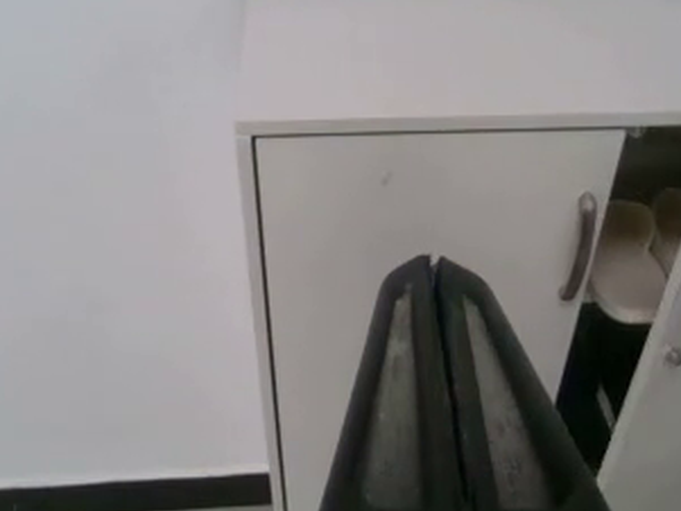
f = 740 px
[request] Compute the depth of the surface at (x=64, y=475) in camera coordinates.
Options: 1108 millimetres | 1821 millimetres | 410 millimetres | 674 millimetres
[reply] 1108 millimetres
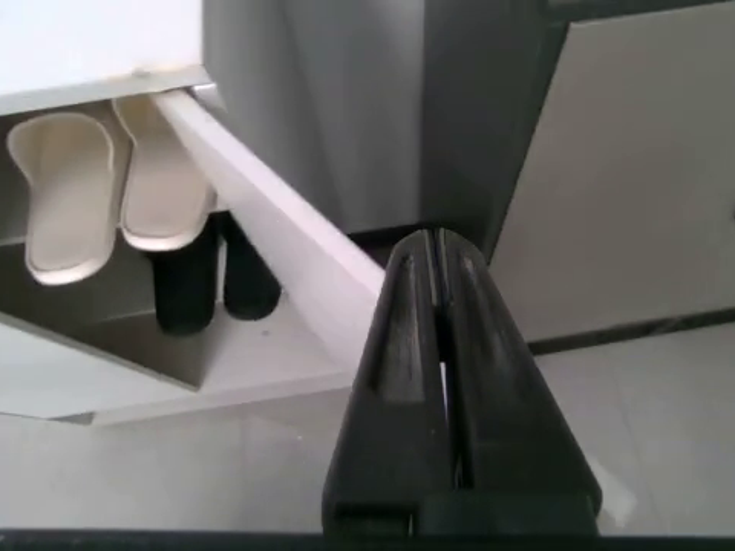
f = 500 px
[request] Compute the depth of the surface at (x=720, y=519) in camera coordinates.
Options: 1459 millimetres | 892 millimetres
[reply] 892 millimetres
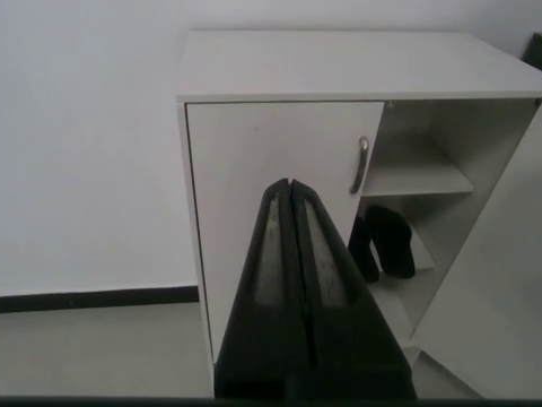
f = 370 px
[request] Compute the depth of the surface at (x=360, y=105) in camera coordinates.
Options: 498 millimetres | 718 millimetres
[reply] 498 millimetres
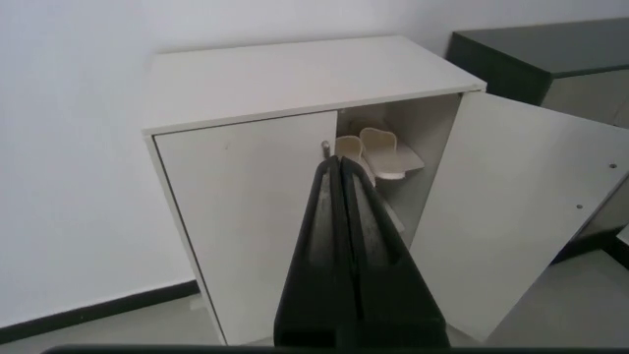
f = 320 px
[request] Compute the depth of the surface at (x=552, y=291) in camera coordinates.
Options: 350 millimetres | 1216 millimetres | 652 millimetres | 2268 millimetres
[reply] 1216 millimetres
